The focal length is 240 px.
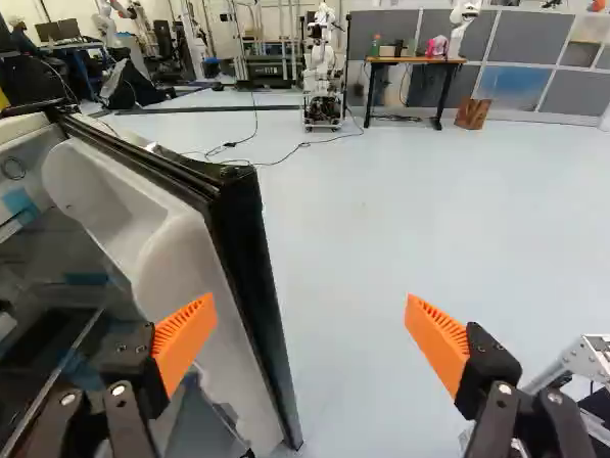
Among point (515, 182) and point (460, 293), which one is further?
point (515, 182)

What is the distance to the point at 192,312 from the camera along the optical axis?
151mm

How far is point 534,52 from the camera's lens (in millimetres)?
2827

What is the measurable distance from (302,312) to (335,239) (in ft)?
1.750

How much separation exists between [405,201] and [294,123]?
2383mm

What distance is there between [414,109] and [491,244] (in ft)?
8.975

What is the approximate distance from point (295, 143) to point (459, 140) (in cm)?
182.9

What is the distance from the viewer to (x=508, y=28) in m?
2.764

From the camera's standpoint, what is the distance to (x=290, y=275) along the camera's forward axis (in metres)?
1.168

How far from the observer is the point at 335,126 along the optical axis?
312.7cm

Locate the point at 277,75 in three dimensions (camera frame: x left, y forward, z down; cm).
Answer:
(60.0, 562.6, -337.9)

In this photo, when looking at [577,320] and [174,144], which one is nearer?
[577,320]

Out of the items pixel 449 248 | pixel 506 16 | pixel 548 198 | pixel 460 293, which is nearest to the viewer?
pixel 460 293

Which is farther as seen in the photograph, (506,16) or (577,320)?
(506,16)

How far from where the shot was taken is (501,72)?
2.998m

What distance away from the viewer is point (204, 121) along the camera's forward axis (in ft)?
12.491

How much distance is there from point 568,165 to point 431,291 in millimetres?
2336

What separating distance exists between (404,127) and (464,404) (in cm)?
360.9

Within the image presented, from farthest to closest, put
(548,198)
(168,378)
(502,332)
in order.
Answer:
1. (548,198)
2. (502,332)
3. (168,378)

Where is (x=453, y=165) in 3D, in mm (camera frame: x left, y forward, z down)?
(-1349, 2210, -577)

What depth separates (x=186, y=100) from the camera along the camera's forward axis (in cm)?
520.0

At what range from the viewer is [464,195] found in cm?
178.2

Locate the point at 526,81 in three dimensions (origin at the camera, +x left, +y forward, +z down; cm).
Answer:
(-275.9, 299.0, -183.8)
